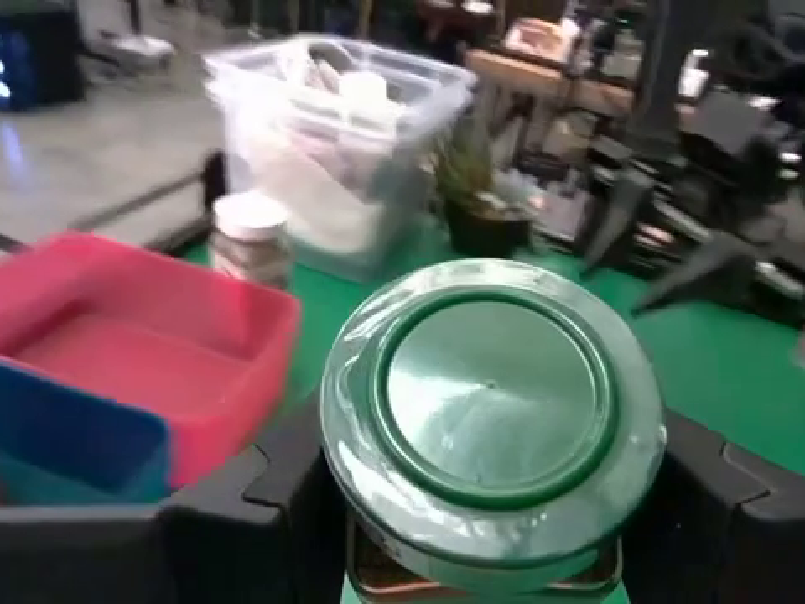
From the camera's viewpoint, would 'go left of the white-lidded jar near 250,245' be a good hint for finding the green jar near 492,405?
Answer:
No
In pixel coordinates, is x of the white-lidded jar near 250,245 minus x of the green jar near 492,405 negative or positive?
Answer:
Negative
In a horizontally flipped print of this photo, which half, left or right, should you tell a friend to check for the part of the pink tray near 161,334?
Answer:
Right
